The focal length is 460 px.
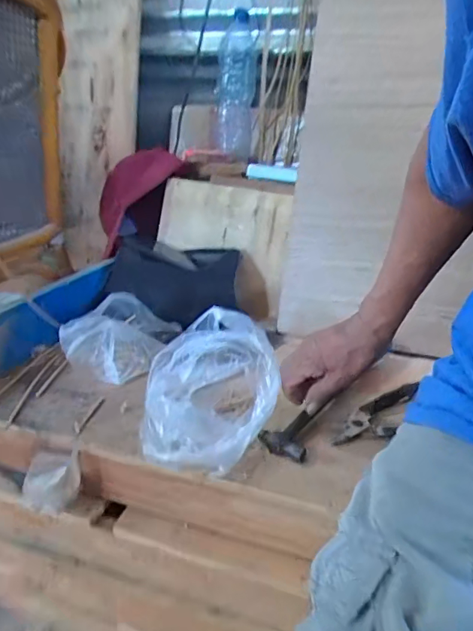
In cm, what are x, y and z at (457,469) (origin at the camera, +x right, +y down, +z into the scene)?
(14.8, 10.2, 30.5)

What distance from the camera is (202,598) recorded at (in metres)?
0.458

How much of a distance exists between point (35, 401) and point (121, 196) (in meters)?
0.473

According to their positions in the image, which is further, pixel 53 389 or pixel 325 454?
pixel 53 389

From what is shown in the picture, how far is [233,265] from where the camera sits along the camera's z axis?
0.813 metres

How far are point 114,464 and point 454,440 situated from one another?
33.1cm

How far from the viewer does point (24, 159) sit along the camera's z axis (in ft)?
3.487

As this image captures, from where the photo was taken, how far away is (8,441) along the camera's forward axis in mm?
509

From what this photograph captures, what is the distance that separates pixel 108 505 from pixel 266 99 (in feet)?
2.652

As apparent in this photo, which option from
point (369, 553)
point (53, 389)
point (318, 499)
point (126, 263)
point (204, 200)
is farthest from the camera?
point (204, 200)

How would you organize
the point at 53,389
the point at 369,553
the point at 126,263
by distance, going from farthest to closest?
the point at 126,263 → the point at 53,389 → the point at 369,553

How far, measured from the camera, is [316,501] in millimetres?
418

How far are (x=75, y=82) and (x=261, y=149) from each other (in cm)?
41.0

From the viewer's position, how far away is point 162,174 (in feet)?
2.854

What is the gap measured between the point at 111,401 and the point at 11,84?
616 mm

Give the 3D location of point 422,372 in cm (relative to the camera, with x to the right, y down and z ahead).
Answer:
(27.3, 8.3, 67.2)

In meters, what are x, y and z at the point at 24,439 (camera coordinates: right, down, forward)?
(-0.233, 0.137, 0.504)

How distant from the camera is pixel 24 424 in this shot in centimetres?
51.1

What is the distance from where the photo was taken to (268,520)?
43.4 cm

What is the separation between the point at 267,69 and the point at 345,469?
81.3 centimetres

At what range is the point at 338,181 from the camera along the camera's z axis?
0.729 metres

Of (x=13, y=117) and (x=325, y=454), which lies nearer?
(x=325, y=454)

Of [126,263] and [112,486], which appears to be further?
[126,263]
